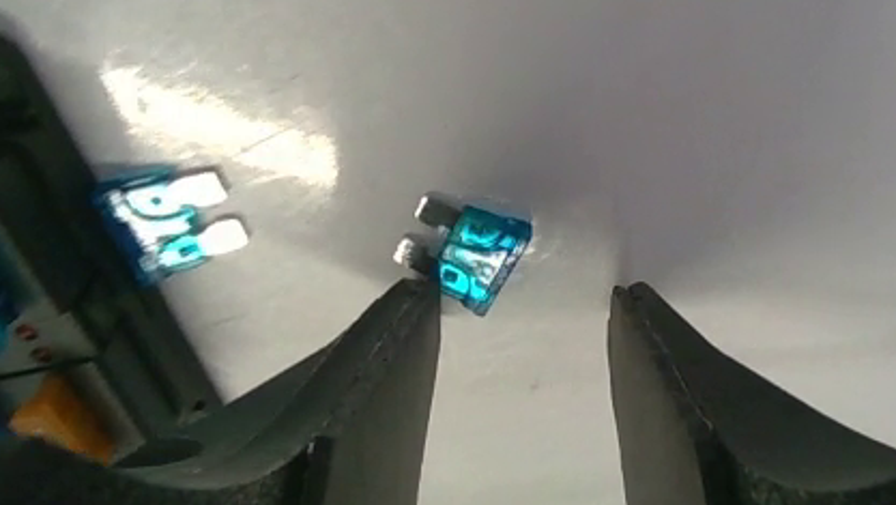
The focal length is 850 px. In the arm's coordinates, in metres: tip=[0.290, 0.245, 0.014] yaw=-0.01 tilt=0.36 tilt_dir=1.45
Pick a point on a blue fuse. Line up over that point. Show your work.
Blue fuse: pixel (473, 265)
Where the gripper would land: (507, 295)
Gap right in the image ≈ -0.005 m
Gap up in the image ≈ 0.009 m
Image right, in the arm's axes = (cos(yaw), sin(yaw)) = (cos(-0.01), sin(-0.01)) = (1.000, -0.010)
Image up, in the arm's axes = (-sin(yaw), cos(yaw)) = (0.010, 1.000)
Move = gap right * image right + gap up * image up = -0.005 * (1.000, -0.010) + 0.009 * (0.010, 1.000) = (-0.005, 0.009) m
Goal = tip + move = (0.290, 0.245) + (-0.005, 0.009) = (0.285, 0.254) m
Distance to move = sqrt((-0.005)^2 + 0.009^2) = 0.010 m
Lined up already (within 0.02 m)? 0.010 < 0.02, so yes
